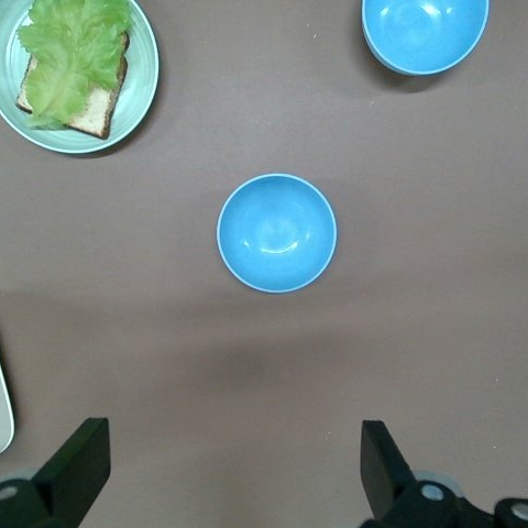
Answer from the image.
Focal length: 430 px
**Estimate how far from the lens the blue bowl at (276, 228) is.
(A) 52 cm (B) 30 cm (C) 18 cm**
A

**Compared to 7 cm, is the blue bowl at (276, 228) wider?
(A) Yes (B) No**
A

